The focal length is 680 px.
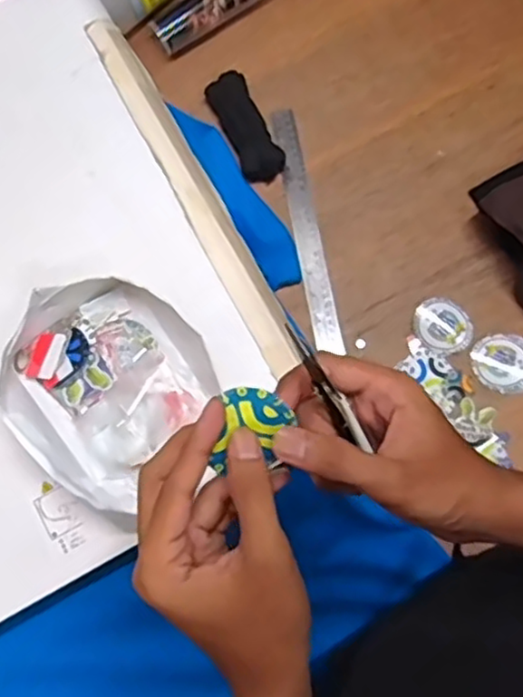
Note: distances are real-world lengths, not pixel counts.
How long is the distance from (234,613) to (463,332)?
1.642 ft

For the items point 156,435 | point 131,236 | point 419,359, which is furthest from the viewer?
point 419,359

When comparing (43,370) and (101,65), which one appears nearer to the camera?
(43,370)

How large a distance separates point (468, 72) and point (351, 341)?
34.8cm

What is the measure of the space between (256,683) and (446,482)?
13.7cm

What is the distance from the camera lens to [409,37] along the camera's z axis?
0.816 metres

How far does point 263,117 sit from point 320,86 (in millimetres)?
76

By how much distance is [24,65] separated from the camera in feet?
2.051

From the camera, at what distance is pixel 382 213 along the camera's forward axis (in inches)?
30.66

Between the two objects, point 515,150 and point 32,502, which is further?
point 515,150

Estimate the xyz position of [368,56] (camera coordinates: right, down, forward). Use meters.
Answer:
(0.125, -0.341, 0.811)

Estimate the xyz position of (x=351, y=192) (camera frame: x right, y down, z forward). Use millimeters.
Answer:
(101, -176, 780)

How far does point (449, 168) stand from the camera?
78.2 centimetres

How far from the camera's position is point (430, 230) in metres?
0.774

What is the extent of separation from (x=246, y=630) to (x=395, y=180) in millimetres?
582

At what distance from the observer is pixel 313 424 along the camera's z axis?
37.2cm

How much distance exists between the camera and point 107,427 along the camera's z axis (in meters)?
0.550

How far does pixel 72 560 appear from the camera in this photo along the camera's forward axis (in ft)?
1.812

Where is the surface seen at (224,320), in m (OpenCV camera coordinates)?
(-0.032, -0.024, 0.595)

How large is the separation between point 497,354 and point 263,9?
0.499 m

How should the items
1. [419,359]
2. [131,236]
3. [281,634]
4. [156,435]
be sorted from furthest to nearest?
[419,359], [131,236], [156,435], [281,634]

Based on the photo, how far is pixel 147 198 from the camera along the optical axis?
61.1 centimetres

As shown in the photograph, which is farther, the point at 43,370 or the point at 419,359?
the point at 419,359
